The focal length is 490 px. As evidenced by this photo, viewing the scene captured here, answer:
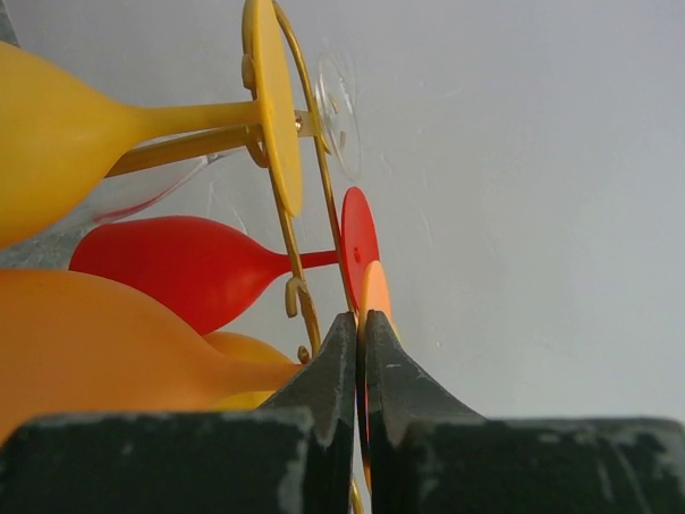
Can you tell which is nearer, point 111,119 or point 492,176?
point 111,119

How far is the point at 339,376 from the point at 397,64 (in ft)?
1.60

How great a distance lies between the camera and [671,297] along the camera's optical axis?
53.6cm

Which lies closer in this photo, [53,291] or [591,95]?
[53,291]

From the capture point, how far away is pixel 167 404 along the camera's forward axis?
0.526 feet

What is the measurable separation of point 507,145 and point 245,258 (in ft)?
1.17

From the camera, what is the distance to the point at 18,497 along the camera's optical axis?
31 millimetres

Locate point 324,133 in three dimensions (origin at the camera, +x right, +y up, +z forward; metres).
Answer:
(-0.009, 0.065, 0.258)

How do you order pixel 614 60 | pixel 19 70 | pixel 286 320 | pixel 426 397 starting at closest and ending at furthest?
pixel 426 397, pixel 19 70, pixel 614 60, pixel 286 320

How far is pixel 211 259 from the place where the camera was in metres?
0.28

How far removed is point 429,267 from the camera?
57.1cm

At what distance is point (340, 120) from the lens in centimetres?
27.3

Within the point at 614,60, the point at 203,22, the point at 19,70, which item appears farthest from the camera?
the point at 203,22

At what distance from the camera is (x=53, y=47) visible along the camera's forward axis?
1.875ft

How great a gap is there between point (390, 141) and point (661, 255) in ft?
1.08

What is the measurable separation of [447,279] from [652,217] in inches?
9.28

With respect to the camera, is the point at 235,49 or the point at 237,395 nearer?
the point at 237,395

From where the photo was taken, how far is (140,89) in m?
0.57

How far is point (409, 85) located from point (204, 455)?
1.761ft

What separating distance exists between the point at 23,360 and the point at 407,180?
0.45 metres

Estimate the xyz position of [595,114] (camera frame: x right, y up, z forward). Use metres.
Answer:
(0.269, 0.152, 0.503)

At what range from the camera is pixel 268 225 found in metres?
0.59

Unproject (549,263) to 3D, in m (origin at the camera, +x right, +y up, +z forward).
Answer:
(0.238, -0.008, 0.549)
